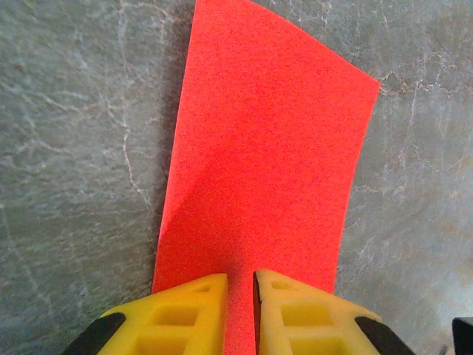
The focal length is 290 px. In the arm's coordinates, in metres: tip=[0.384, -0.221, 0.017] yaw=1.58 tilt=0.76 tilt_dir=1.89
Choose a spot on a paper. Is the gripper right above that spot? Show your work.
Paper: pixel (266, 148)
Spot straight below the gripper: (232, 283)
Offset right in the picture ~ 0.015 m
Offset up in the picture ~ 0.043 m
Picture right, in the arm's axes = (cos(yaw), sin(yaw)) = (cos(1.58), sin(1.58)) = (-0.009, 1.000)
Picture up, in the arm's axes = (-sin(yaw), cos(yaw)) = (-1.000, -0.009)
Move = offset right * picture right + offset up * picture up = 0.015 * (-0.009, 1.000) + 0.043 * (-1.000, -0.009) = (-0.043, 0.015) m
Target = tip + move = (0.384, -0.221) + (-0.043, 0.015) = (0.341, -0.206) m
Distance to move = sqrt((-0.043)**2 + 0.015**2) = 0.046 m
Lined up (within 0.02 m)? 0.046 >= 0.02, so no
